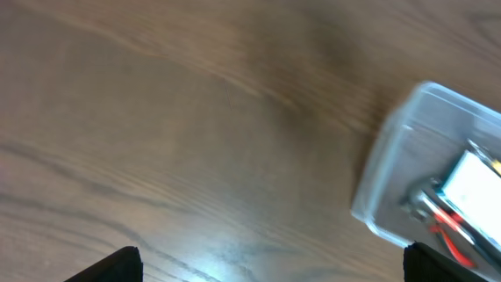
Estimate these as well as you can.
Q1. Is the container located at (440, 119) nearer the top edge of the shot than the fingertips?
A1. Yes.

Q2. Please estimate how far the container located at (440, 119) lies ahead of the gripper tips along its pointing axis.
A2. Approx. 0.328 meters.

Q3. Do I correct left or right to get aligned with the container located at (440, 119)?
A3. Confirmed: right.

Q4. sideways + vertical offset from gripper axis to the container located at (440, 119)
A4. Go 0.231 meters to the right and 0.063 meters down.

